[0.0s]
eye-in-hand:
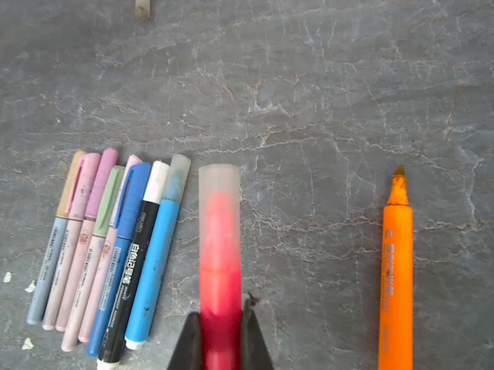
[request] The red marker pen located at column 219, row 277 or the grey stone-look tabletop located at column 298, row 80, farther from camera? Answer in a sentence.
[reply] Of the red marker pen located at column 219, row 277 and the grey stone-look tabletop located at column 298, row 80, the camera is farther from the grey stone-look tabletop.
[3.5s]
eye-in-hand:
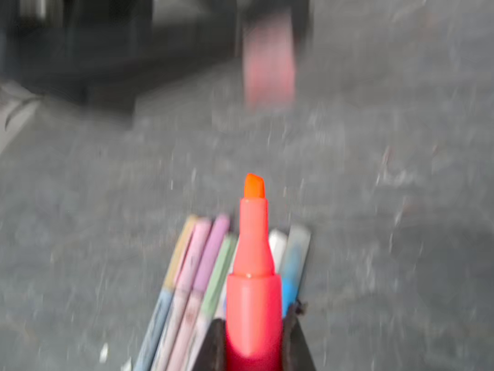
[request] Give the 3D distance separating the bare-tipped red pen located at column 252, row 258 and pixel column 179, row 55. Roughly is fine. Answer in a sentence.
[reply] The distance separating the bare-tipped red pen located at column 252, row 258 and pixel column 179, row 55 is roughly 5 cm.
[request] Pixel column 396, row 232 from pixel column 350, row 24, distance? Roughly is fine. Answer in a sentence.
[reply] The distance of pixel column 396, row 232 from pixel column 350, row 24 is about 23 cm.
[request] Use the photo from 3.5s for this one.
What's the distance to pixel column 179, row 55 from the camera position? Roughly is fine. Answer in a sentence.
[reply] Seen from the camera, pixel column 179, row 55 lies at a depth of 8 cm.
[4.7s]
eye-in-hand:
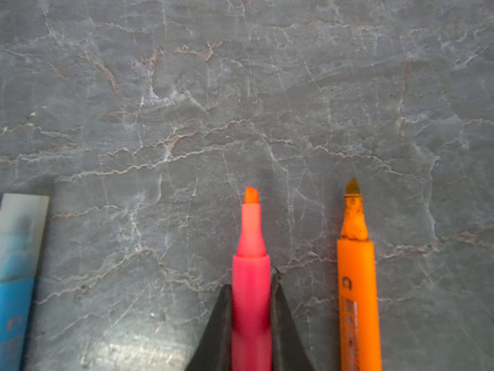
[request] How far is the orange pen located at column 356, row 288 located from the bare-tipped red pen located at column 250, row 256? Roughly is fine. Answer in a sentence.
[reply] The segment joining the orange pen located at column 356, row 288 and the bare-tipped red pen located at column 250, row 256 has a length of 5 cm.
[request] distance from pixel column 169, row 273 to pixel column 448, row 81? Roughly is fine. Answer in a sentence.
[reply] The distance from pixel column 169, row 273 to pixel column 448, row 81 is 18 cm.
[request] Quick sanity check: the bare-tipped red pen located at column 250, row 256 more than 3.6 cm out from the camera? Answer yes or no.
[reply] Yes
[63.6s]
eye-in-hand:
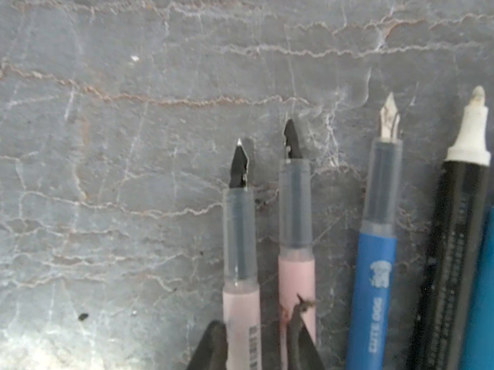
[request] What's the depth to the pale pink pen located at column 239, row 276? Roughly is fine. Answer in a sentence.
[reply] Measured from the camera, the pale pink pen located at column 239, row 276 is 11 cm away.
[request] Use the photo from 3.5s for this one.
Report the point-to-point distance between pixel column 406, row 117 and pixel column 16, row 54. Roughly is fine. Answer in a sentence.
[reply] In the real scene, pixel column 406, row 117 and pixel column 16, row 54 are separated by 26 cm, point to point.
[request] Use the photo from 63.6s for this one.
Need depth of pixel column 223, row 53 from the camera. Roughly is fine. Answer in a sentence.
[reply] Relative to the camera, pixel column 223, row 53 sits at a depth of 12 cm.
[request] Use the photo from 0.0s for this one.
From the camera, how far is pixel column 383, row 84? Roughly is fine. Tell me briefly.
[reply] The depth at pixel column 383, row 84 is 21 cm.
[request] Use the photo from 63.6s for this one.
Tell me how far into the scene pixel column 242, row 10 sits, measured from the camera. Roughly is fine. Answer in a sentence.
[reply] The picture puts pixel column 242, row 10 at a depth of 12 cm.
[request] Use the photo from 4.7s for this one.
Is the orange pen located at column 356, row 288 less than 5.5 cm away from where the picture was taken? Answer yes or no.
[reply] No
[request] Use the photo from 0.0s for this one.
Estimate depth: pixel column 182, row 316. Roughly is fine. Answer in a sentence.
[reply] The range from the camera to pixel column 182, row 316 is 18 cm.
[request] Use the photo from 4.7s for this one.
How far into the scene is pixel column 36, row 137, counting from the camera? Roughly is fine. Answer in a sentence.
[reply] The camera sees pixel column 36, row 137 at a depth of 11 cm.
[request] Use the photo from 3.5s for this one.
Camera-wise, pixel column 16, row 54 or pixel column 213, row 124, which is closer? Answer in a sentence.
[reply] Depth-wise, of pixel column 16, row 54 and pixel column 213, row 124, the nearer is pixel column 16, row 54.
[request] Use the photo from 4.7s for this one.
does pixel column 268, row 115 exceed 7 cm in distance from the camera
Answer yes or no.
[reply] Yes
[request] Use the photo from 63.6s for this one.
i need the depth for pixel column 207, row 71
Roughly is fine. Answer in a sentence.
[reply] Looking through the camera, pixel column 207, row 71 is about 12 cm away.
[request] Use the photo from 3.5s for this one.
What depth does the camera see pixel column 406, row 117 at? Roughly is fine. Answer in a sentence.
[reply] From the lens, pixel column 406, row 117 is about 25 cm away.
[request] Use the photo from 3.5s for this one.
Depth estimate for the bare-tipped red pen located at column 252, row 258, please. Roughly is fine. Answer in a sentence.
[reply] The picture puts the bare-tipped red pen located at column 252, row 258 at a depth of 8 cm.
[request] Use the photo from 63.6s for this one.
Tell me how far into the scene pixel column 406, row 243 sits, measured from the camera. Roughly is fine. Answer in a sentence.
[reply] In camera coordinates, pixel column 406, row 243 has a depth of 12 cm.
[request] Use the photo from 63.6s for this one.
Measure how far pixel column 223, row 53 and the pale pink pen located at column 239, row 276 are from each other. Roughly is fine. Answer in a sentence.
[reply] distance from pixel column 223, row 53 to the pale pink pen located at column 239, row 276 is roughly 7 cm
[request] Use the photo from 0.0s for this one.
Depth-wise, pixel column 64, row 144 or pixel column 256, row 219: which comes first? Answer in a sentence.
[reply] When pixel column 64, row 144 and pixel column 256, row 219 are compared by distance to the camera, the closer is pixel column 256, row 219.
